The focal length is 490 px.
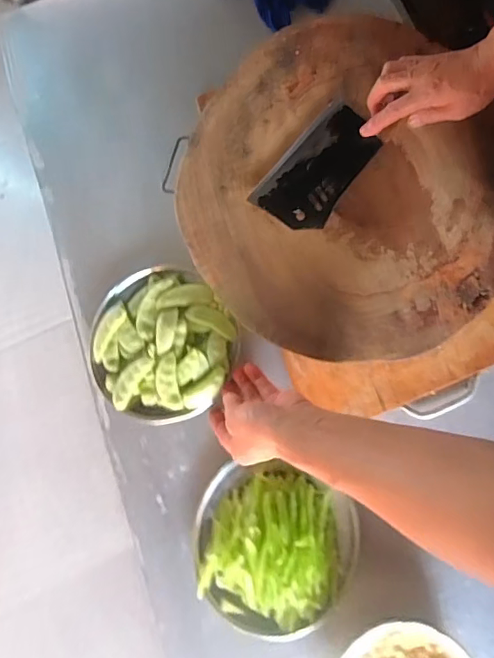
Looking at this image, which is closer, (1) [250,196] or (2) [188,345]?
(1) [250,196]

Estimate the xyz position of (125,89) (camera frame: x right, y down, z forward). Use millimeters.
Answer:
(-188, -372, 732)

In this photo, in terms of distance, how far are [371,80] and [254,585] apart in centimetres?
58.4

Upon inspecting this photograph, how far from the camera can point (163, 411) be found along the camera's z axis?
0.684 metres

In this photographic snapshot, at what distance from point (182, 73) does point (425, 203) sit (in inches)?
17.74

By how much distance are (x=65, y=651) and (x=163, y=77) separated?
125.6cm

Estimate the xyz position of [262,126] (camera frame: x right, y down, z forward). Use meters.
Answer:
(0.018, -0.251, 0.572)

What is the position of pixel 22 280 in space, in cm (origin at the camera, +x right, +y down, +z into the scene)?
(-61.0, -17.1, 153.1)

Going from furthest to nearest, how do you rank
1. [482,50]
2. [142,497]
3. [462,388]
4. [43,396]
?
[43,396] → [142,497] → [462,388] → [482,50]

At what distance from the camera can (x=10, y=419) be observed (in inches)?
59.66

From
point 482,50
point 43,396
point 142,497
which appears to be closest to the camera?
point 482,50

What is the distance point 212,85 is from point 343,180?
0.318m

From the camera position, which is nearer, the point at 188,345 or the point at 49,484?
the point at 188,345

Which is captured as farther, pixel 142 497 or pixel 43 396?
pixel 43 396

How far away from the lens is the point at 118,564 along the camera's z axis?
56.33 inches

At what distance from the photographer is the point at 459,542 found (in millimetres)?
389

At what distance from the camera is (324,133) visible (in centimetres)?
54.7

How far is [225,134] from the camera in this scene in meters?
0.578

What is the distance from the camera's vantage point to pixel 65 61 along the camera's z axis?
0.725 m

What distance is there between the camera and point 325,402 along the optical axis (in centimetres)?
64.9

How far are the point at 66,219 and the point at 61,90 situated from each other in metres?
0.205

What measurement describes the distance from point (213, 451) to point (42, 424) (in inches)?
37.31

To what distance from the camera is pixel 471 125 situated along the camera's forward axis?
0.511m
